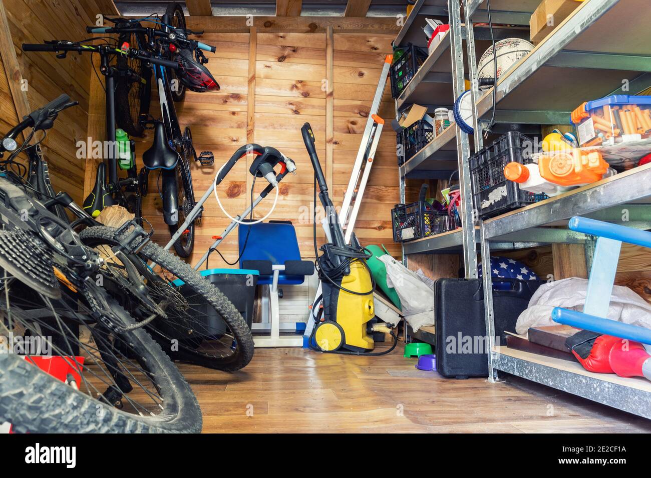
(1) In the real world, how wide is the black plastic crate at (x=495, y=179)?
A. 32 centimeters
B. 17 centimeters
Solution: A
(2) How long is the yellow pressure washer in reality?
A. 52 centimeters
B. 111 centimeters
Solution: B
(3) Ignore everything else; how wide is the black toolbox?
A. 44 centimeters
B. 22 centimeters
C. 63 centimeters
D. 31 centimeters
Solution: A
